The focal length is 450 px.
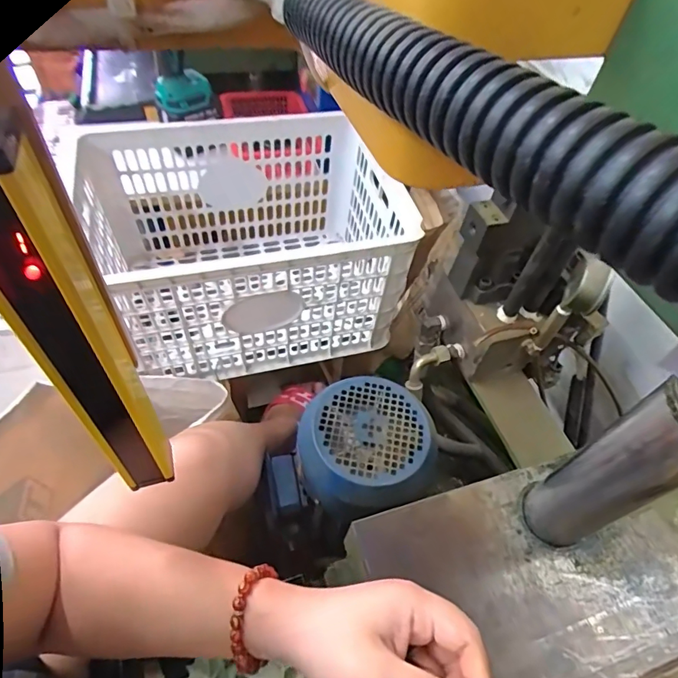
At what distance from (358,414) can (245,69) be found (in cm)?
77.6

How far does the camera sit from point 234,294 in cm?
64.9

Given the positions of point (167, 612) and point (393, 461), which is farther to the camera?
point (393, 461)

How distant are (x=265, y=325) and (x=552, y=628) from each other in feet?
1.757

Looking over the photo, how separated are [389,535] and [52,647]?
0.835 feet

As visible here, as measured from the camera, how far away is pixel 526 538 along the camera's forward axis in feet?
1.214

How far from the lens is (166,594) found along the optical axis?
29.5 cm

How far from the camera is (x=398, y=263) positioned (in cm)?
68.6

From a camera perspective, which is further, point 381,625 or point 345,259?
point 345,259

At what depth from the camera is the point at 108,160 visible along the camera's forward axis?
790 millimetres

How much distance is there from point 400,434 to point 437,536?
9.82 inches

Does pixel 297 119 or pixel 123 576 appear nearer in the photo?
pixel 123 576

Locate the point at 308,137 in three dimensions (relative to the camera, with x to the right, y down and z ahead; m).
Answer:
(-0.057, -0.370, 0.835)

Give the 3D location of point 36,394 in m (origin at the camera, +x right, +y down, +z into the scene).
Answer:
(-0.507, 0.092, 0.757)

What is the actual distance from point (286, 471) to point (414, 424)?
240 millimetres

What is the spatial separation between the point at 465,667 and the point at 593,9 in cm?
29.2

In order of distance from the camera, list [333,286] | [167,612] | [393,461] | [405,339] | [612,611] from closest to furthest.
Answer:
[167,612] < [612,611] < [393,461] < [333,286] < [405,339]

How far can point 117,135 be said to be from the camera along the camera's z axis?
2.480ft

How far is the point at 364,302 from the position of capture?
0.739 meters

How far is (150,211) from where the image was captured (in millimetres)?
900

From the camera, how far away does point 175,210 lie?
2.993ft

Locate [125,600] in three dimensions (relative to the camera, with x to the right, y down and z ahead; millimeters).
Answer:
(-141, 173, 299)

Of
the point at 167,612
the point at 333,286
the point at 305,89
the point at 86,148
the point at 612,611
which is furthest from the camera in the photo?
the point at 305,89
